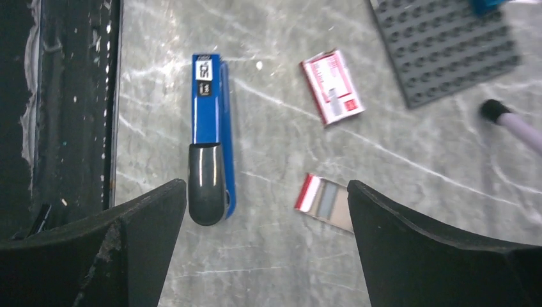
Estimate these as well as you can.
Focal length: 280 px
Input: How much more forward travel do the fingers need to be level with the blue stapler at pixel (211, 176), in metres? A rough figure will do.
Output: 0.04 m
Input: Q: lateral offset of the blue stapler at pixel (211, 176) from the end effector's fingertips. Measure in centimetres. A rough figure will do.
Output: 4 cm to the left
